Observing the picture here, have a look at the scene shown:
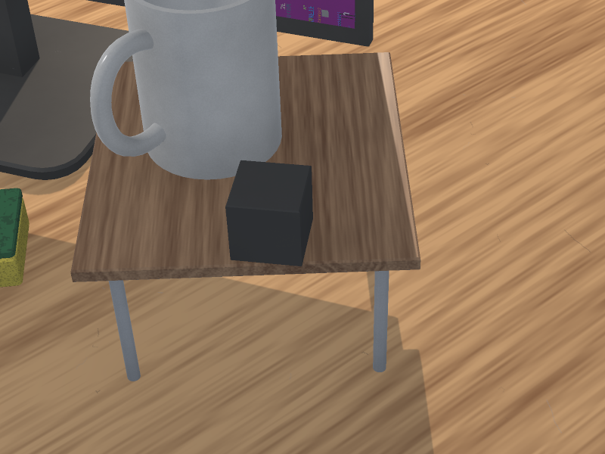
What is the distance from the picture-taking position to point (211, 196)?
0.573 metres

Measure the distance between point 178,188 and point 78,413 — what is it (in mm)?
128

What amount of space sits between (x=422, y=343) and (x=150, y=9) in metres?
0.233

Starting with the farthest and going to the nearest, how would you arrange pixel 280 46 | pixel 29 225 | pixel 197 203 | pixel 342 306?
1. pixel 280 46
2. pixel 29 225
3. pixel 342 306
4. pixel 197 203

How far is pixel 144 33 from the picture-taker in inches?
20.97

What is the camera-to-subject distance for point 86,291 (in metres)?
0.660

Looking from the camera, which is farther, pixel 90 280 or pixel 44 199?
pixel 44 199

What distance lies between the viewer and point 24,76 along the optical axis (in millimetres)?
810

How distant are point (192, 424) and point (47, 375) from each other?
0.287ft

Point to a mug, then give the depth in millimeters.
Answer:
(196, 85), 545 millimeters

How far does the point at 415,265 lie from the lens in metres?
0.538

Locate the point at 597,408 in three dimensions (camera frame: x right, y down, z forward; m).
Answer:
(0.150, 0.093, 0.586)

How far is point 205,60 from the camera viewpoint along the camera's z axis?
21.10 inches

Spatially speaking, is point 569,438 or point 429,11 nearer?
point 569,438

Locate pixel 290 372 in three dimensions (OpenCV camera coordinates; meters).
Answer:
(-0.007, 0.077, 0.610)

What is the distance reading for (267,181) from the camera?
0.527 meters

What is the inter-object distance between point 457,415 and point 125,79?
0.865 ft

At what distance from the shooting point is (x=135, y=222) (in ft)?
1.836
